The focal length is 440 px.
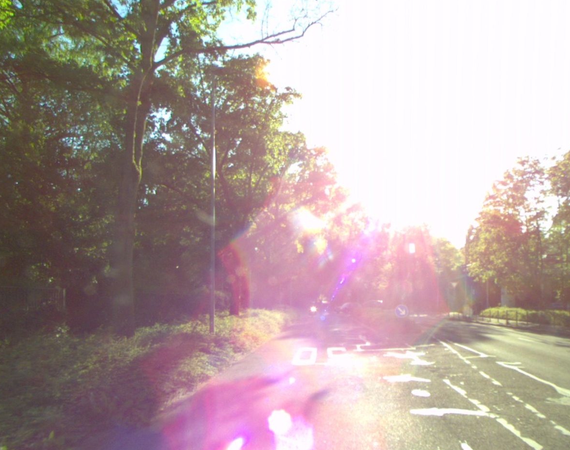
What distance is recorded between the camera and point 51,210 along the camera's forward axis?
15.6 metres

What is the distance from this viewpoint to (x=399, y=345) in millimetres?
15361

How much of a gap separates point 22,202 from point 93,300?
4.08 m

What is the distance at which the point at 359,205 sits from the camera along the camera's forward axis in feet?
105

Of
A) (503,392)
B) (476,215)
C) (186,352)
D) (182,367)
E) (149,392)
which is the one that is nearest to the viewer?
(149,392)

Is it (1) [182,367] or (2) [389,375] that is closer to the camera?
(1) [182,367]

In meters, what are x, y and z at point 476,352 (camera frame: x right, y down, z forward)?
(6.11, 3.98, 12.88)

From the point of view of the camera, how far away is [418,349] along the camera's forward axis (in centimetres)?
1390

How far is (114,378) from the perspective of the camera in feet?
21.2

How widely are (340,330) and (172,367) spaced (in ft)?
55.7

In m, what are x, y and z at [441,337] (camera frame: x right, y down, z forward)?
(7.11, 5.02, 18.56)

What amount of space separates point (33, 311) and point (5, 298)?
3.55 ft

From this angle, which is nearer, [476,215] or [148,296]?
[148,296]

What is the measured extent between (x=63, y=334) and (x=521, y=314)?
1277 inches

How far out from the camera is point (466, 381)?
8.16 metres

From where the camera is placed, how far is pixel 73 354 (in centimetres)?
797

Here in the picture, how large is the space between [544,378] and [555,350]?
6.71m

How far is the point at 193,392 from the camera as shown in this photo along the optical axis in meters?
7.73

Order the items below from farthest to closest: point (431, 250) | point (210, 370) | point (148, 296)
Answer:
1. point (431, 250)
2. point (148, 296)
3. point (210, 370)

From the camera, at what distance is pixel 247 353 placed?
13.0m

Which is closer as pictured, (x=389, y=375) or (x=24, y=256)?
(x=389, y=375)

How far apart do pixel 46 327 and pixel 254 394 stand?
26.7ft

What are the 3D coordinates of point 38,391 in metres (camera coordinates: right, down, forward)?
(-2.87, 1.97, 5.25)
